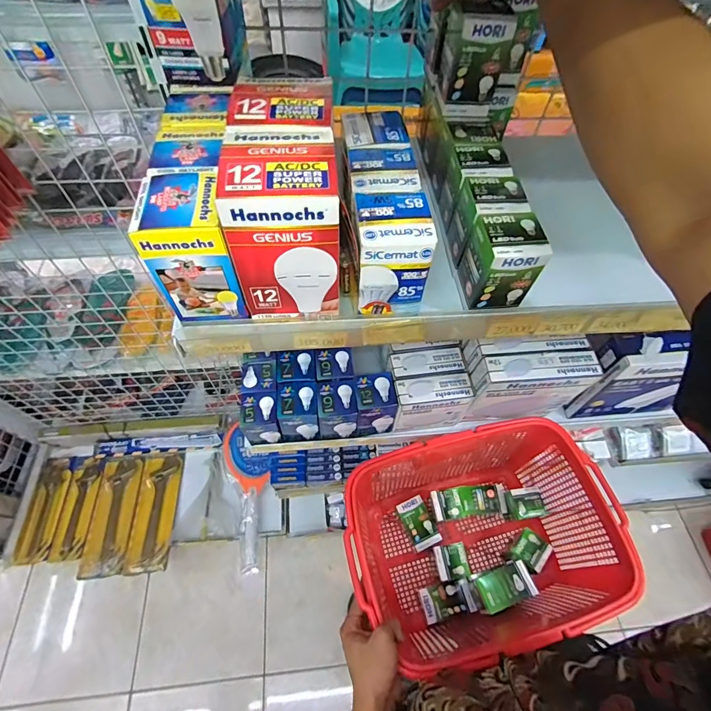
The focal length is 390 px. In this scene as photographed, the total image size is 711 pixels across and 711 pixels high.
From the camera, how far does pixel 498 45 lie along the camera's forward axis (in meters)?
0.380

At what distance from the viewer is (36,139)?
2.816 ft

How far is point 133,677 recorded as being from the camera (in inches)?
51.35

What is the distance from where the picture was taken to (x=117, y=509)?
4.569 ft

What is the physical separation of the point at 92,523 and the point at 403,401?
137.4 cm

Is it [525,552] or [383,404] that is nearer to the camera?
[383,404]

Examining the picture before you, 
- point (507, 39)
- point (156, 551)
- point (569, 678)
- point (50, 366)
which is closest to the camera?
point (569, 678)

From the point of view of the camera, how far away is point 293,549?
1467mm

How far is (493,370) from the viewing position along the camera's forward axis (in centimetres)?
56.9

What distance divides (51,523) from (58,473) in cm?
18.3

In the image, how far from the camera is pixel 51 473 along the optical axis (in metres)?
1.463

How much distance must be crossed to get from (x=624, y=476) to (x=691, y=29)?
1745 mm

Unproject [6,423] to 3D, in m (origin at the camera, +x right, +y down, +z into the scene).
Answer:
(-1.200, 0.232, 1.328)

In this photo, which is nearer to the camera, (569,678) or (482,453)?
(569,678)

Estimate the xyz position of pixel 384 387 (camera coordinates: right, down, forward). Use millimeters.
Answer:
(45, 50, 608)

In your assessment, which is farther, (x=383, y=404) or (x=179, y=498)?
(x=179, y=498)

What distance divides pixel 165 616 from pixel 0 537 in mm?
604

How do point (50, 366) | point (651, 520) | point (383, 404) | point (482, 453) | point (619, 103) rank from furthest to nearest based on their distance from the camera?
point (651, 520) > point (50, 366) > point (482, 453) > point (383, 404) > point (619, 103)

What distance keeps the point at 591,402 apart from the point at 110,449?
5.107 ft

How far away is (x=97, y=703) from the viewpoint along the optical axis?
1.289m

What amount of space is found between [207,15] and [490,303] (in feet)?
1.156

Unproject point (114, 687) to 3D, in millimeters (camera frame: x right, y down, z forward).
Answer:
(-809, 1113, 1297)

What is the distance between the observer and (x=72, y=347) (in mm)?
1085
